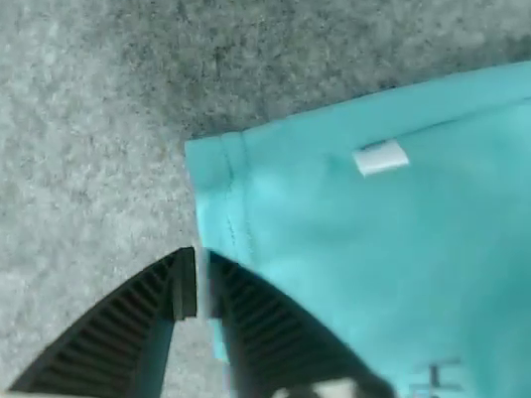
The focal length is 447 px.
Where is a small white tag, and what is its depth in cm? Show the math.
Position in the image: (381, 158)
Edges: (356, 164), (402, 150)
Span in the image = √((402 - 356)² + (164 - 150)²) = 48 px
Real span ≈ 1.5 cm
Distance from the camera = focal length · real span / span in the image = 447 · 1.5 / 48 = 14.0 cm
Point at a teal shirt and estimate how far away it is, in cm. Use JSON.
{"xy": [381, 244], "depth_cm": 14.7}
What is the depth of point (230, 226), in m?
0.150
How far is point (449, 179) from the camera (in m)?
0.141
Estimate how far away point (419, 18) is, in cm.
14.1
